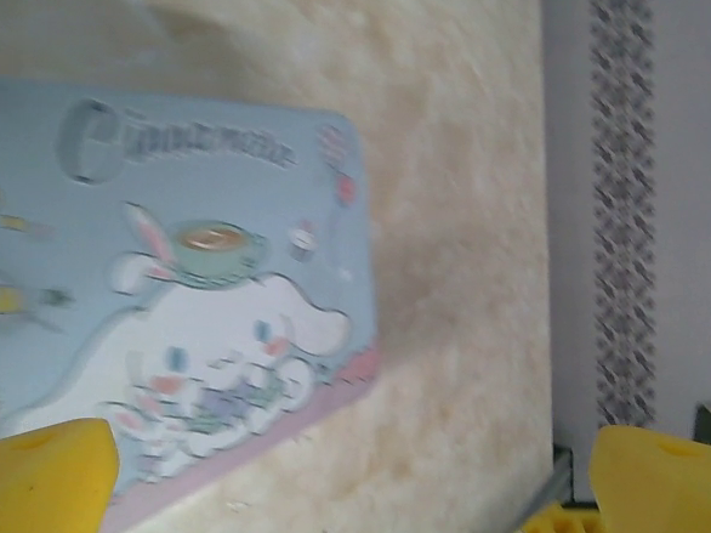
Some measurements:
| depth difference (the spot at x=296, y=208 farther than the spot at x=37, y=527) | 11.7cm |
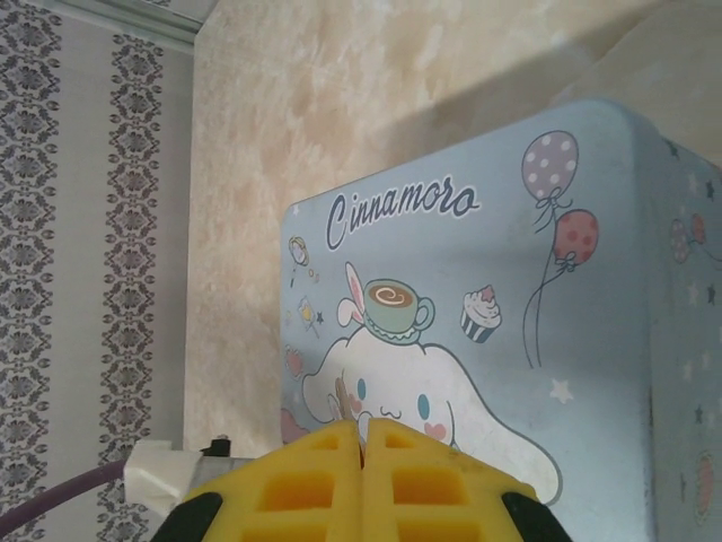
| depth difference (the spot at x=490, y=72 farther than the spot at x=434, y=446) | 14.2cm |
